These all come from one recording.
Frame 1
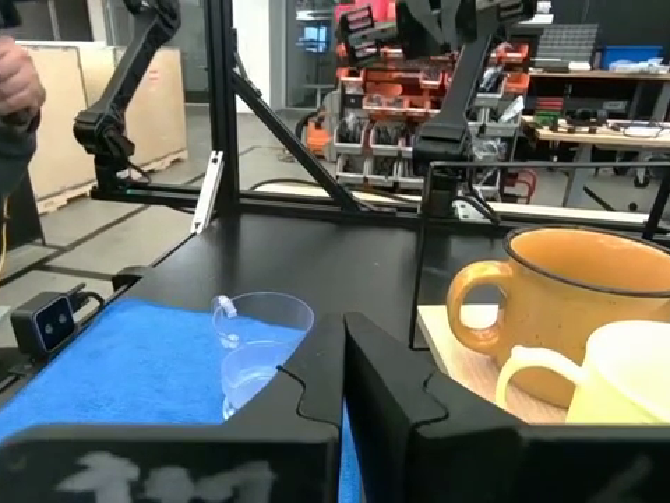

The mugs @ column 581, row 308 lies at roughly 0.3 m from the camera.
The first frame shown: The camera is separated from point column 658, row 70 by 3.5 m.
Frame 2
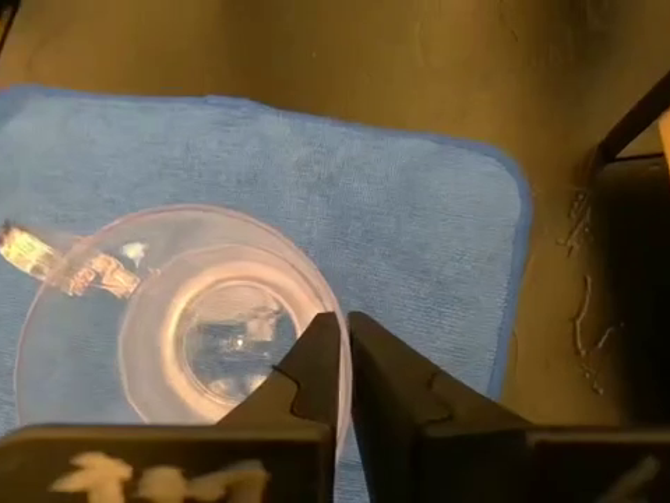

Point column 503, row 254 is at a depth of 0.2 m.
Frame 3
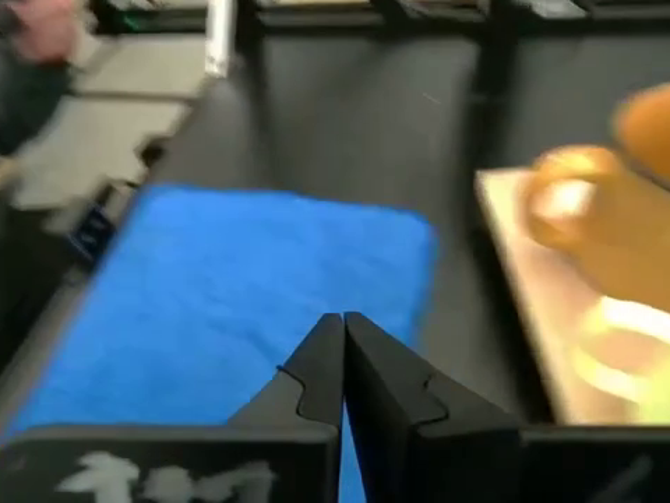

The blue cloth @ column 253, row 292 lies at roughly 0.4 m from the camera.
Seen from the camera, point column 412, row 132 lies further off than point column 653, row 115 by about 0.2 m.
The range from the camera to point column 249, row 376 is 0.3 m.
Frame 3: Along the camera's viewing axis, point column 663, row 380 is 0.2 m out.
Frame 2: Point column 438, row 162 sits 0.2 m from the camera.
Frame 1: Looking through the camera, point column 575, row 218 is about 0.8 m away.
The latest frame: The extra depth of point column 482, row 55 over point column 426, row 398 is 0.5 m.
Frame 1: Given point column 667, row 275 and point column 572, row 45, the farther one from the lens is point column 572, row 45.
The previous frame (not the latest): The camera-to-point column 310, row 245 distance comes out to 0.2 m.
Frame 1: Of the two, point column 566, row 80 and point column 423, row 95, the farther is point column 566, row 80.
